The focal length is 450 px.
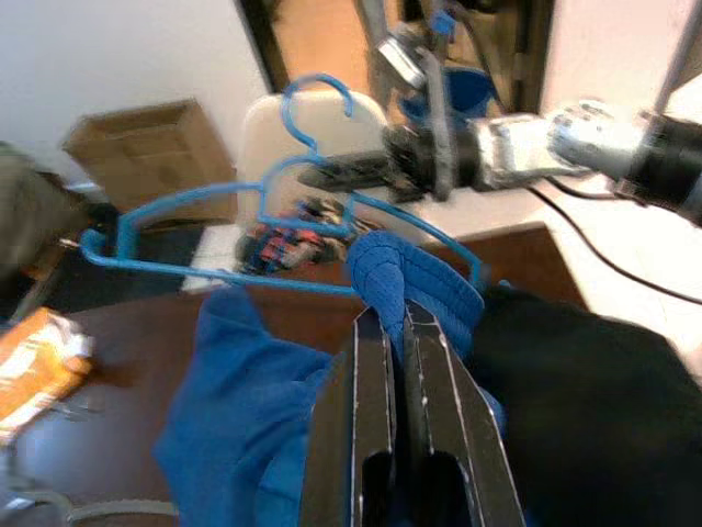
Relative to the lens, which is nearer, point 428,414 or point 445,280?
point 428,414

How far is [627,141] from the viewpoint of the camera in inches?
12.63

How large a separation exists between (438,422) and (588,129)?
0.334 m

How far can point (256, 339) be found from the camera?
416 millimetres

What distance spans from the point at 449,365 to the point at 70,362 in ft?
1.685

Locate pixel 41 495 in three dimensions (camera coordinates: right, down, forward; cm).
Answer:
(-27.2, 20.2, 39.0)

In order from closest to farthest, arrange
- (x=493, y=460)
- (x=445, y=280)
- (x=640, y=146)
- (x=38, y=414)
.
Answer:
(x=493, y=460) < (x=445, y=280) < (x=640, y=146) < (x=38, y=414)

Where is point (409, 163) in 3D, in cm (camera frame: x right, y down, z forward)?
(4.6, -8.2, 37.3)

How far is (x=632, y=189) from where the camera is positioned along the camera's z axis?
336 mm

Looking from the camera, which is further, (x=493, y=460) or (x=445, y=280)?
(x=445, y=280)

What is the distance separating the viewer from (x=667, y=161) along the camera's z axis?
31.1 centimetres

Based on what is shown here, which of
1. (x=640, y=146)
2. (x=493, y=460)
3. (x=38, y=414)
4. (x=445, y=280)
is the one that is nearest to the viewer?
(x=493, y=460)

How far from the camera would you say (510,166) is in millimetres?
363

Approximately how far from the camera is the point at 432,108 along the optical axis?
37.4 cm

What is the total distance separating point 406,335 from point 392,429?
2.4cm

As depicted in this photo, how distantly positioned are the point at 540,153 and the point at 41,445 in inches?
20.58

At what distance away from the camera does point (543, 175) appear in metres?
0.363

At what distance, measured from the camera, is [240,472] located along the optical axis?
33.2 cm

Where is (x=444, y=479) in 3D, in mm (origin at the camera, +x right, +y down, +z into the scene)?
(14, 32, 67)

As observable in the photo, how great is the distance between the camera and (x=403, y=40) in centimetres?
38.3

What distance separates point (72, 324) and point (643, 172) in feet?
1.903

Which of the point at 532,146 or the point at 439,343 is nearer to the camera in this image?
the point at 439,343
